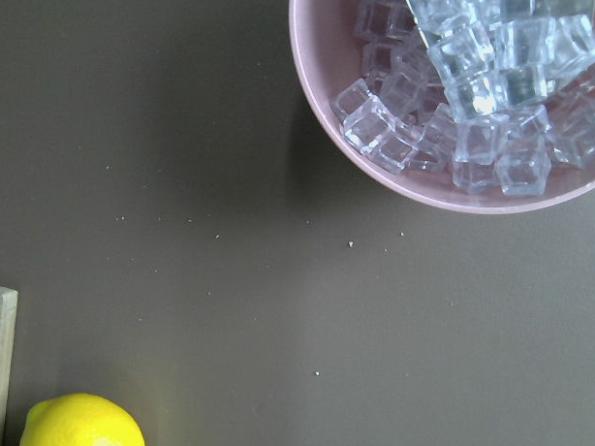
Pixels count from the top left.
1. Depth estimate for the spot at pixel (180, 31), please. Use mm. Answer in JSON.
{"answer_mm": 331}
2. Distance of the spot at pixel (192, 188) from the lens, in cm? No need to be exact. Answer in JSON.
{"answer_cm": 34}
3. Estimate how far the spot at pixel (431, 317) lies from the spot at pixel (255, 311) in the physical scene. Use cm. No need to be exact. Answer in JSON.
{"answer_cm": 13}
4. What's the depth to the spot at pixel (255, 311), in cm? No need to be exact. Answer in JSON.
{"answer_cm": 34}
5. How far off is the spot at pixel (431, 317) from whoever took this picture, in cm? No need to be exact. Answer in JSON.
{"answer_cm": 33}
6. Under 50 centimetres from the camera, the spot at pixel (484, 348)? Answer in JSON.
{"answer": true}
